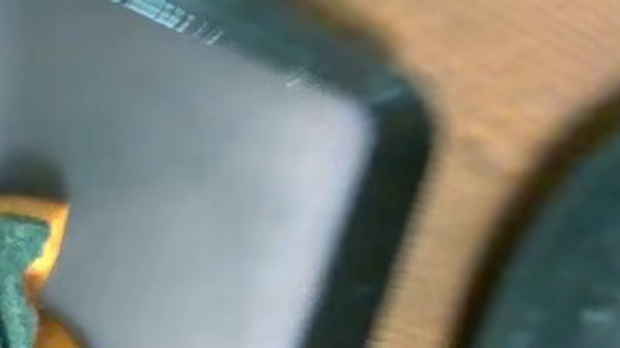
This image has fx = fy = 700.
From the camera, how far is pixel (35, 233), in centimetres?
Roughly 21.6 centimetres from the viewpoint.

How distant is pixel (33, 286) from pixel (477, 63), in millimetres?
Best guess: 223 millimetres.

